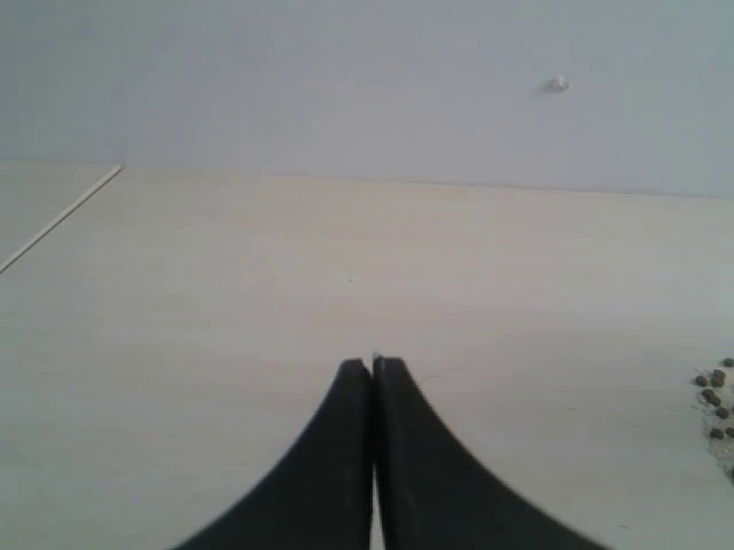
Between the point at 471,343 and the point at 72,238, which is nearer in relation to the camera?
the point at 471,343

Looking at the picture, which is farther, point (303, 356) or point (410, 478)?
point (303, 356)

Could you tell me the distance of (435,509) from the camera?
6.5 cm

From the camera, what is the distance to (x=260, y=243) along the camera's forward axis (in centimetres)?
57.8

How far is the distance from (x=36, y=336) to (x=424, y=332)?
309 mm

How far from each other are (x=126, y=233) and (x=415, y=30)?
374 millimetres

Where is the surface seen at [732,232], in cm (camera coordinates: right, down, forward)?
(39.0, -1.9, 60.6)

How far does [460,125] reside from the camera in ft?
2.177

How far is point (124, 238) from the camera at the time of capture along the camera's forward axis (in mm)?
586

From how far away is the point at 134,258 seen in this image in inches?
21.77

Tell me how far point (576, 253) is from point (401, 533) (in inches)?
21.40

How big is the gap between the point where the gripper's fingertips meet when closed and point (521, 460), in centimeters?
26.7

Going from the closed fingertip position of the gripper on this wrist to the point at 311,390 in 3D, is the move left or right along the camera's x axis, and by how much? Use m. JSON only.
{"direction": "left", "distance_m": 0.040}

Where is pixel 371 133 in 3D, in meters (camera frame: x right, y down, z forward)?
(0.007, -0.141, 0.682)

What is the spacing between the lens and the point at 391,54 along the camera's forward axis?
2.046ft

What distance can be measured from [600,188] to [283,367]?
0.469 meters

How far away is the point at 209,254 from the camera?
56.0 centimetres

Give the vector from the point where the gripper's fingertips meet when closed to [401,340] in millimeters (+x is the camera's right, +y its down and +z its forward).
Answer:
(28, 40, 326)

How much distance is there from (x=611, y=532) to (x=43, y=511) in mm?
314

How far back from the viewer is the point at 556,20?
1.919 feet

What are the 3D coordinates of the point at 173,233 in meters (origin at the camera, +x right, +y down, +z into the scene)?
(-0.201, -0.017, 0.596)

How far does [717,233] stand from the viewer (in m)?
0.603

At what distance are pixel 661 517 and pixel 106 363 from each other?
1.242ft

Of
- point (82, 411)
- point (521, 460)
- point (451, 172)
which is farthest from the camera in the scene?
point (451, 172)

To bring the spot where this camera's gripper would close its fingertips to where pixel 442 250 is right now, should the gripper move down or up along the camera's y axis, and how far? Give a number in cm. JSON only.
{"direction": "up", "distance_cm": 3.1}

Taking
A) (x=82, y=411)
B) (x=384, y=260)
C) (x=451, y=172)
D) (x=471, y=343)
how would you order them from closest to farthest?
(x=82, y=411) → (x=471, y=343) → (x=384, y=260) → (x=451, y=172)
